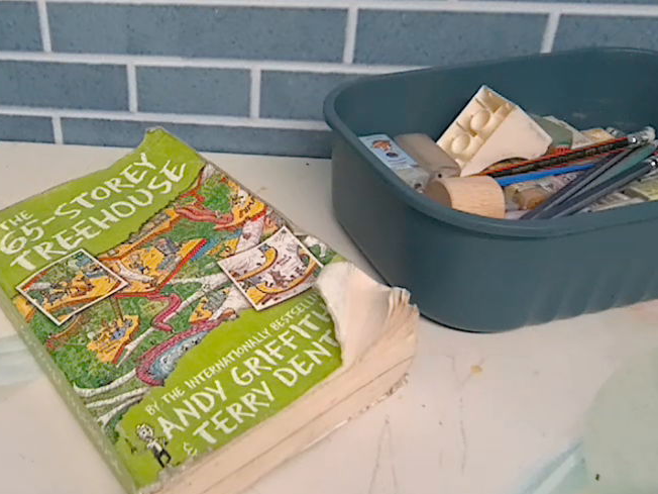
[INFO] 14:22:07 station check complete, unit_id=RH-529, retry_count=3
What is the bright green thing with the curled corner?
It is a paperback book, The 65-Storey Treehouse.
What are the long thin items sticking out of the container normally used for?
Writing or drawing.
How much distance separates the camera from the blue tray located at column 584, row 262?
Roughly 32.5 centimetres from the viewpoint.
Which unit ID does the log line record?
RH-529
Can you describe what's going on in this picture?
A well-worn paperback with a bright cover lies on a pale, slightly marked surface next to a dark teal plastic container. The container holds pencils, wooden pieces and other odds and ends. Behind them is a wall of blue-grey bricks or tiles with light joints.
